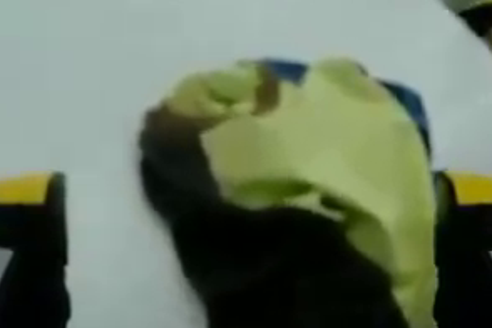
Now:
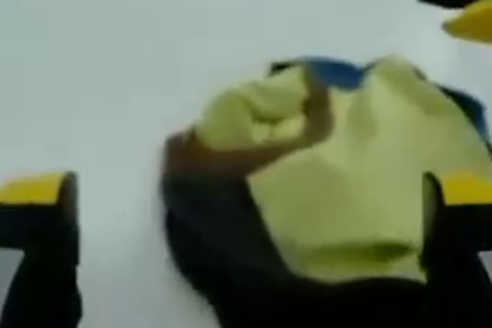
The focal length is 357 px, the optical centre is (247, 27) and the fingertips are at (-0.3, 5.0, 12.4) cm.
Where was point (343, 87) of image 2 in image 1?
[292, 81]
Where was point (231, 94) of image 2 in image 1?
[194, 78]
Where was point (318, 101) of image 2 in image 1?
[270, 90]
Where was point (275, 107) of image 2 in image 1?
[231, 92]
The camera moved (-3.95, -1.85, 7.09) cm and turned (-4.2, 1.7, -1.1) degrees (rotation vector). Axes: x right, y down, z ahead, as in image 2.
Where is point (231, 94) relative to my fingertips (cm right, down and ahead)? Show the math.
In image 1: (194, 78)
Lens distortion: small
Corrected for the turn = (194, 78) rotated by (4.2, -1.7, 1.1) degrees = (183, 51)
Disparity in x = 183 - 231 = -48 px
Pixels from centre = 183 - 247 = -64 px
Depth = (focal length · move right - pixels from centre · move ahead) / disparity = (357 · (-3.95) - (-64) · 7.09) / (-48) = (-1410.15 - (-453.76)) / (-48) = -956.39 / (-48) = 19.9 cm
Right of the camera = (x - centre x) · depth / focal length = (231 - 247) · 19.9 / 357 = -0.9 cm
Down from the camera = (y - centre y) · depth / focal length = (94 - 27) · 19.9 / 357 = 3.7 cm
From the fingertips = (right, down, depth) - fingertips = (-0.9, 3.7, 19.9) - (-0.3, 5.0, 12.4) = (-0.6, -1.3, 7.5) cm
Between the fingers? no
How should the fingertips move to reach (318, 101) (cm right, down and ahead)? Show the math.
In image 1: (270, 90)
Lens distortion: small
Corrected for the turn = (270, 90) rotated by (4.2, -1.7, 1.1) degrees = (258, 64)
Disparity in x = 258 - 318 = -60 px
Pixels from centre = 258 - 247 = 11 px
Depth = (focal length · move right - pixels from centre · move ahead) / disparity = (357 · (-3.95) - 11 · 7.09) / (-60) = (-1410.15 - 77.99) / (-60) = -1488.14 / (-60) = 24.8 cm
Right of the camera ≈ 5.1 cm
Down from the camera ≈ 5.3 cm
From the fingertips = (right, down, depth) - fingertips = (5.1, 5.3, 24.8) - (-0.3, 5.0, 12.4) = (5.4, 0.3, 12.4) cm
Between the fingers? no
